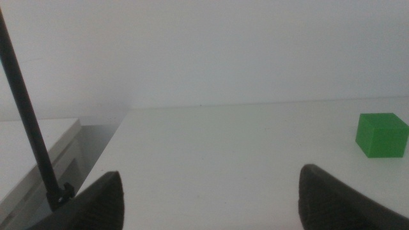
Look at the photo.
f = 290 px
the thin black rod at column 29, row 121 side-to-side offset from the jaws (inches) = left by 10
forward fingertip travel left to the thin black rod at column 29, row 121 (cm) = 27
